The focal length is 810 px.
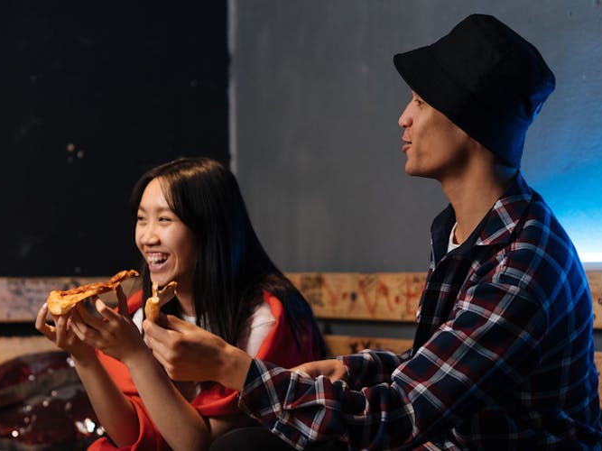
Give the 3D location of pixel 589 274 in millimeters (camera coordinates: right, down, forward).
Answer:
(820, 140, 2306)

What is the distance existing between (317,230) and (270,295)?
1306mm

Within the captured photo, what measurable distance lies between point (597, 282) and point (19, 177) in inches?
92.9

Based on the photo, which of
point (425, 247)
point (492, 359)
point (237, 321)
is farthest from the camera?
point (425, 247)

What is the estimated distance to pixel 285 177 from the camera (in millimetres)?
3750

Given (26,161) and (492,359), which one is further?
(26,161)

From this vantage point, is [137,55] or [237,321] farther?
[137,55]

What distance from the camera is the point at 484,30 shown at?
1614mm

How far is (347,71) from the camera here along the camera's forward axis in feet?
11.2

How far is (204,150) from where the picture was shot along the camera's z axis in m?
4.01

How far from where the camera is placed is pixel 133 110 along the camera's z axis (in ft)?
12.4

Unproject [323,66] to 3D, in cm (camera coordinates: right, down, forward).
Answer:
(10, -70, 355)

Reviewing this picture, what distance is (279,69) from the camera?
380 cm

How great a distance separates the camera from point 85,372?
2.07 m

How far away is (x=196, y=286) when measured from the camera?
2315 mm

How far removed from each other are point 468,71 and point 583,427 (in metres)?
0.73

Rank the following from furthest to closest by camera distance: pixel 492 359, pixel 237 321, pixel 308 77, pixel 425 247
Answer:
pixel 308 77, pixel 425 247, pixel 237 321, pixel 492 359

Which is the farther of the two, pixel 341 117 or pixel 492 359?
pixel 341 117

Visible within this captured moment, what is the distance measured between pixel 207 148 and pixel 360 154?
98 centimetres

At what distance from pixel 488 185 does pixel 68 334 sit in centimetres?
105

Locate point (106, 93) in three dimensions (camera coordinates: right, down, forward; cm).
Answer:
(-89, -60, 370)

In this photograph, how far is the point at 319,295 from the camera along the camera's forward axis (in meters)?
3.31

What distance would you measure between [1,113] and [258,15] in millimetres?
1294
